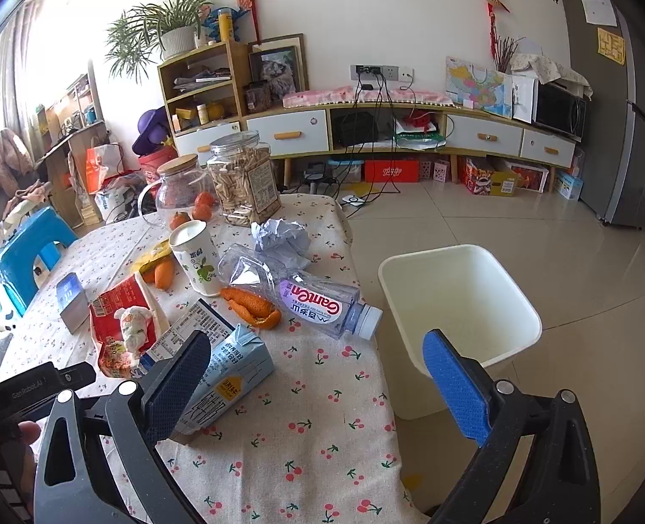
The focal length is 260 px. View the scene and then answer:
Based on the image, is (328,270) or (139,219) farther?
(139,219)

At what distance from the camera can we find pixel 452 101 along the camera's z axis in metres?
1.093

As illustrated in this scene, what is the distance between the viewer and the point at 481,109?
3.504ft

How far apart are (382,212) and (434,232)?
22.3cm

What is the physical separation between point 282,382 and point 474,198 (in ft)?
4.436

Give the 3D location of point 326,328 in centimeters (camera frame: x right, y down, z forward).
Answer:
(0.4, 6.2, 23.9)

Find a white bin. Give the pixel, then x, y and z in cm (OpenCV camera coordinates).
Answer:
(458,317), at (27.3, 11.2, 46.7)

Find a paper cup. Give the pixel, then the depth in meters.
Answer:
(195,257), 0.275 meters

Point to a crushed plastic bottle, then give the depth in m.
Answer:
(301, 294), 0.230 m

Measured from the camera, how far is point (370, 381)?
21.2 centimetres

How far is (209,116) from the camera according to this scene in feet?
3.499

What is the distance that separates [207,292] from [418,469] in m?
0.495

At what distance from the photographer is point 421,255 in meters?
0.430

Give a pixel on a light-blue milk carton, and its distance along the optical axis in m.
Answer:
[222, 379], 0.172 m

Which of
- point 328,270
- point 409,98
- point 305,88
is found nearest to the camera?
point 328,270

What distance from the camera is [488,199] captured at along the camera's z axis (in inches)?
47.33

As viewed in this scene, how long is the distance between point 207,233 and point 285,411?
210 mm

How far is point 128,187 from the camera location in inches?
47.38

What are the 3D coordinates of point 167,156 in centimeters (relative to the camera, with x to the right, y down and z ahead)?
(-86.5, -59.5, 119.9)

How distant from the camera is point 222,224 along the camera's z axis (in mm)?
398

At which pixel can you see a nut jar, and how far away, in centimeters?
[244,178], 38.5 centimeters

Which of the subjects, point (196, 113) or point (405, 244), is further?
point (196, 113)
